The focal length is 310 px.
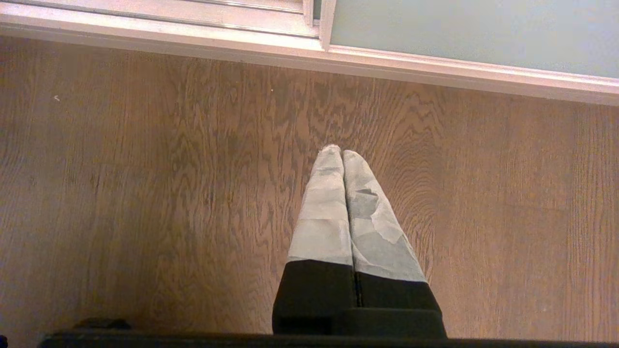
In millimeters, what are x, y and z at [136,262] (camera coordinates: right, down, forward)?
(-331, 166, 586)

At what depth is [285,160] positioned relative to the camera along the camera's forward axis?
60.4 cm

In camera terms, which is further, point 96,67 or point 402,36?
point 96,67

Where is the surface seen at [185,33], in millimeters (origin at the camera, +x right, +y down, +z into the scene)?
(-218, -247, 538)

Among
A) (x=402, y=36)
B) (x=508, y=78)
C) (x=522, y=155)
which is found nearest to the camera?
(x=402, y=36)

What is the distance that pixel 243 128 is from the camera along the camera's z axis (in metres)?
0.60

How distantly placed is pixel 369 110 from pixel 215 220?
36.7cm

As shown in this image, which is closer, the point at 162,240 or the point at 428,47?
the point at 428,47

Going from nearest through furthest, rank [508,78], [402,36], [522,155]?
[402,36], [508,78], [522,155]

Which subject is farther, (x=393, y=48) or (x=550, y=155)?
(x=550, y=155)

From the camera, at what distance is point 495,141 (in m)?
0.63

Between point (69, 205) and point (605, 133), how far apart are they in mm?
1086

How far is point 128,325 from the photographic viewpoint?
0.55 metres

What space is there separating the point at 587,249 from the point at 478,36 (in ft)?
1.68

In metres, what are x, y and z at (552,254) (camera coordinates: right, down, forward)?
(0.495, 0.164, 0.630)

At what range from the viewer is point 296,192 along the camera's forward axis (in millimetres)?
601

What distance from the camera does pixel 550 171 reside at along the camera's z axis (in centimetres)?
63.3

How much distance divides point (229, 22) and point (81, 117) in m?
0.34

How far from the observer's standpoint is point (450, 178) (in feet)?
2.03

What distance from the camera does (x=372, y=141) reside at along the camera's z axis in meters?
0.61

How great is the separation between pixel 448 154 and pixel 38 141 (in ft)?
2.61

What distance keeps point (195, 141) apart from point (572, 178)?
769mm

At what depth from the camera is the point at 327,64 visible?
580 millimetres
